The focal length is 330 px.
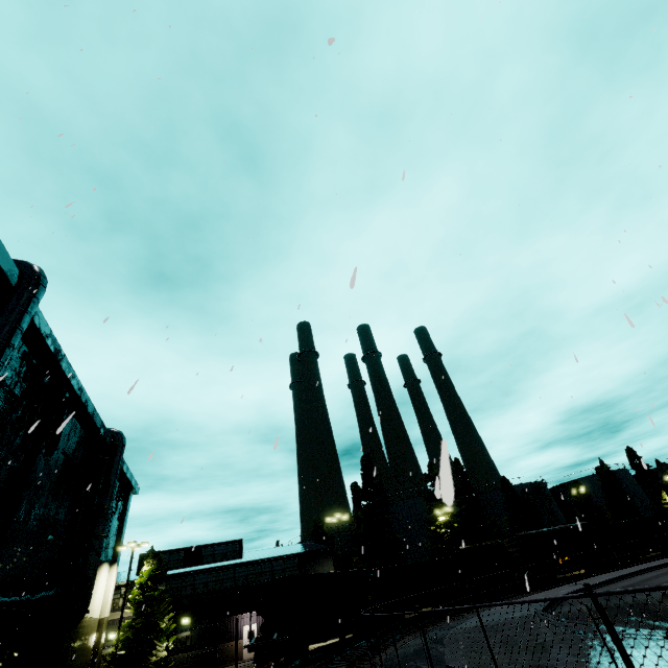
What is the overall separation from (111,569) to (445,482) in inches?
1629

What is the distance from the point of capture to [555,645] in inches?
449

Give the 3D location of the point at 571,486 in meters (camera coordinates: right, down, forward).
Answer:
(47.99, 30.90, 67.50)

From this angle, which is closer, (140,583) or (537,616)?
(537,616)

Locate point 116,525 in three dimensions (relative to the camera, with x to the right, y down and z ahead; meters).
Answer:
(-20.61, 18.13, 31.62)

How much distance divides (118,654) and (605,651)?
111ft

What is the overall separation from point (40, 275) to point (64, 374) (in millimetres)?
6853

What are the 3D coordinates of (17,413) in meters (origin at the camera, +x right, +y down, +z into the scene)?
(-15.38, 3.88, 16.22)

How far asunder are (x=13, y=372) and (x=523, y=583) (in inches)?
1891

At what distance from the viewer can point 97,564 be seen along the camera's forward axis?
21.8 metres

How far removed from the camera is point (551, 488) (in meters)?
70.4

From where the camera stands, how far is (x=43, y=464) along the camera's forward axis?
17.7 meters

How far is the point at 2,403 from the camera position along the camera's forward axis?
15.4 metres

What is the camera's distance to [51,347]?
17.2m

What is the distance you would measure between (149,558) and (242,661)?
12929 mm

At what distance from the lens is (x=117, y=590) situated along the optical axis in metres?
31.9

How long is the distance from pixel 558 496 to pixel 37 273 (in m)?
88.2

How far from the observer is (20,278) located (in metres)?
14.1

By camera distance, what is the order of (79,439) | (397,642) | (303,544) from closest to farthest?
(397,642) < (79,439) < (303,544)

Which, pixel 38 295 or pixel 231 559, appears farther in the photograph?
pixel 231 559

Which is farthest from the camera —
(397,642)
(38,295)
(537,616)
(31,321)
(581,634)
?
(397,642)

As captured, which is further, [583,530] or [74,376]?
[583,530]

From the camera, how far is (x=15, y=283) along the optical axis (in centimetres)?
1417
